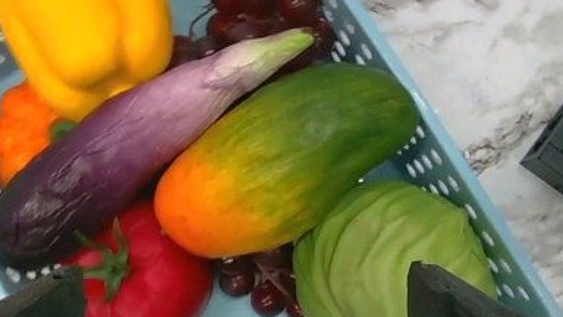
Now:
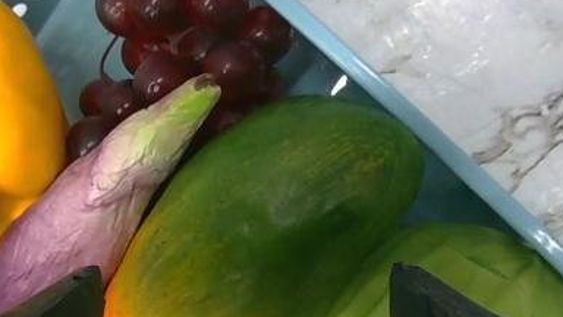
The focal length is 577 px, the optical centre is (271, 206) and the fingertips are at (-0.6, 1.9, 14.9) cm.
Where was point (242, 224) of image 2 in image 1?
[315, 114]
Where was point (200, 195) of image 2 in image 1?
[290, 91]
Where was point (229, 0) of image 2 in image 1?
[309, 6]
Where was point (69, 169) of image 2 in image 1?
[184, 65]
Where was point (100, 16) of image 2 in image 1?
out of view
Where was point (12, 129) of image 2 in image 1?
[151, 27]
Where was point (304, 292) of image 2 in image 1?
[335, 172]
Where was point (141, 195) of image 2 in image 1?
[235, 93]
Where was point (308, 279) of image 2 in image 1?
[341, 163]
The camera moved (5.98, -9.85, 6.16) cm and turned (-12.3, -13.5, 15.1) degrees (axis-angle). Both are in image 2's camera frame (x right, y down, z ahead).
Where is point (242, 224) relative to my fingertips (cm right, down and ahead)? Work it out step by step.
Same point in image 1: (315, 114)
Lens distortion: small
With the camera's turn undone = (315, 114) rotated by (12.3, 13.5, -15.1) degrees = (417, -55)
Parallax in y = -55 - 224 = -279 px
Pixels from centre = -55 - 206 = -261 px
Depth = (focal length * move down - pixels from centre * move ahead) / parallax = (577 * (-9.85) - (-261) * 6.16) / (-279) = (-5683.45 - (-1607.76)) / (-279) = -4075.69 / (-279) = 14.6 cm
Right of the camera = (x - centre x) * depth / focal length = (242 - 271) * 14.6 / 577 = -0.7 cm
Down from the camera = (y - centre y) * depth / focal length = (224 - 206) * 14.6 / 577 = 0.5 cm
From the fingertips = (right, down, depth) - fingertips = (-0.7, 0.5, 14.6) - (-0.6, 1.9, 14.9) = (-0.1, -1.4, -0.3) cm
Would the fingertips close on that exact spot? maybe
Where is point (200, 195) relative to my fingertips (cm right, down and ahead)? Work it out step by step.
Same point in image 1: (290, 91)
Lens distortion: small
With the camera's turn undone = (290, 91) rotated by (12.3, 13.5, -15.1) degrees = (383, -71)
Parallax in y = -71 - 195 = -266 px
Pixels from centre = -71 - 206 = -277 px
Depth = (focal length * move down - pixels from centre * move ahead) / parallax = (577 * (-9.85) - (-277) * 6.16) / (-266) = (-5683.45 - (-1706.32)) / (-266) = -3977.13 / (-266) = 15.0 cm
Right of the camera = (x - centre x) * depth / focal length = (200 - 271) * 15.0 / 577 = -1.8 cm
Down from the camera = (y - centre y) * depth / focal length = (195 - 206) * 15.0 / 577 = -0.3 cm
From the fingertips = (right, down, depth) - fingertips = (-1.8, -0.3, 15.0) - (-0.6, 1.9, 14.9) = (-1.2, -2.2, 0.1) cm
Would the fingertips close on that exact spot? no
